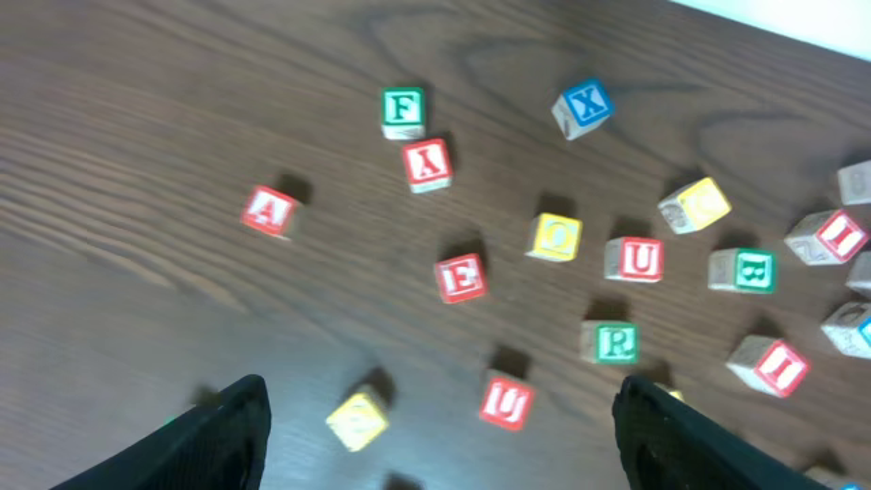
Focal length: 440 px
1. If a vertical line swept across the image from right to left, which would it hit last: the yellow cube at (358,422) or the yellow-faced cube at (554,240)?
The yellow cube
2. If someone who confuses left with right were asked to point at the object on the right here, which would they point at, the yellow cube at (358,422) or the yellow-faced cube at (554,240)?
The yellow cube
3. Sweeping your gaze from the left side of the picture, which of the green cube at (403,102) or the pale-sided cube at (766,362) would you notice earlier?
The green cube
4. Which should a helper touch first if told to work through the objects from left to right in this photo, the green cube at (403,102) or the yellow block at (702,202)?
The green cube
